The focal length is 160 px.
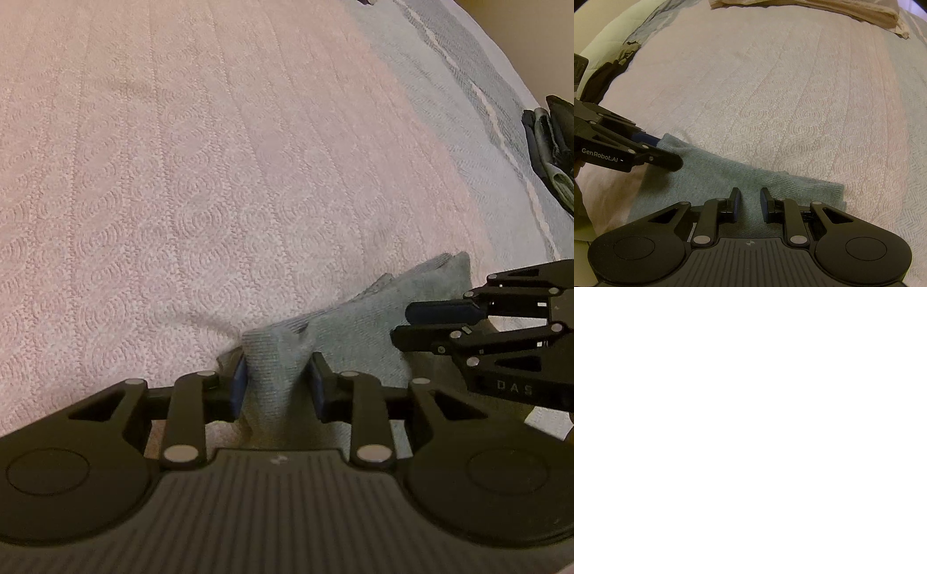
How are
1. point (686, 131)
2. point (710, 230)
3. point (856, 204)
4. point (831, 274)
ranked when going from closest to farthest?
1. point (831, 274)
2. point (710, 230)
3. point (856, 204)
4. point (686, 131)

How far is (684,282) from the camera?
34 mm

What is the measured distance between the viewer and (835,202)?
12.4cm

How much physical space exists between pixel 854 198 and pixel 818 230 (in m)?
0.105

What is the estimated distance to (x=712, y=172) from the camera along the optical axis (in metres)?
0.149

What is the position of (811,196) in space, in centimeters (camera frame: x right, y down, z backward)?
(4.9, 3.6, -12.7)

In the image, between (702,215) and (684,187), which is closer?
(702,215)

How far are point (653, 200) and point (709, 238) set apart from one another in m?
0.128

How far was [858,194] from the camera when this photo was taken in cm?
14.3

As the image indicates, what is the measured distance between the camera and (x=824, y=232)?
0.199 feet

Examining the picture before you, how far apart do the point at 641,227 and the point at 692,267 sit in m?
0.032

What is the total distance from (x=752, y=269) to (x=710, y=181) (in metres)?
0.112

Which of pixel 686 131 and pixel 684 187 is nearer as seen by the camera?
pixel 684 187

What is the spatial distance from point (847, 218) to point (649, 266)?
86 millimetres

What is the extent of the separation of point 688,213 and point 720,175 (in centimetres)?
6.9

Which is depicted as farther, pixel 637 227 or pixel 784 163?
pixel 784 163

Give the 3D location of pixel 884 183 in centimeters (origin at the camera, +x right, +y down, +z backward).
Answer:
(15.0, 3.5, -14.0)

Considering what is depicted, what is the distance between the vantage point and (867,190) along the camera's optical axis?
0.468 ft

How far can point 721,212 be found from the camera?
0.090m

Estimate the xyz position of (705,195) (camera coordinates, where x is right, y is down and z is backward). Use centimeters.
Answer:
(-4.3, 3.9, -14.3)

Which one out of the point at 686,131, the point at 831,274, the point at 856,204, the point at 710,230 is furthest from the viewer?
the point at 686,131

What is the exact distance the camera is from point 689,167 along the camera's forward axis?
0.154 m

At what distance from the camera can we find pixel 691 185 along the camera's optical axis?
14.8cm
